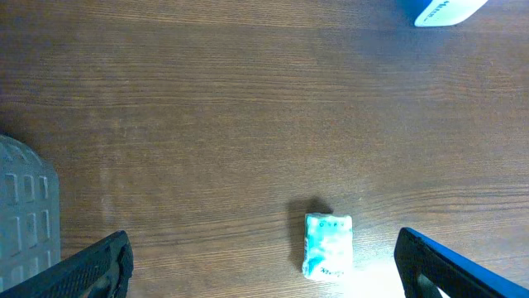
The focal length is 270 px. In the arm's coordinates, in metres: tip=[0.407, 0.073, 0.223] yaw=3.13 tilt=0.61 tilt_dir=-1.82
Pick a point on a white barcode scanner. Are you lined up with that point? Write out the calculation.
White barcode scanner: pixel (445, 12)
Going straight down, the gripper lands at: (233, 202)
Error right in the image ≈ 0.288 m
Error up in the image ≈ 0.263 m
Image right, in the arm's axes = (cos(yaw), sin(yaw)) = (cos(3.13), sin(3.13)) = (-1.000, 0.012)
Image up, in the arm's axes = (-sin(yaw), cos(yaw)) = (-0.012, -1.000)
Move = error right * image right + error up * image up = 0.288 * (-1.000, 0.012) + 0.263 * (-0.012, -1.000) = (-0.291, -0.260) m
Goal = tip + move = (0.407, 0.073) + (-0.291, -0.260) = (0.116, -0.187) m
Length of the move = sqrt((-0.291)^2 + (-0.260)^2) = 0.390 m
Lined up (within 0.02 m)? 0.390 >= 0.02, so no
